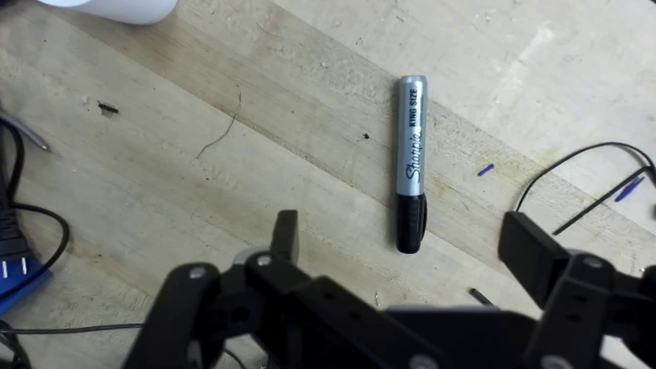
1. how long is the marker @ <413, 83> actually, not in the image
Use a full sentence.
The maximum extent of the marker @ <413, 83> is roughly 5.4 in.
2. Across, is the marker @ <413, 83> bigger than 2 in?
no
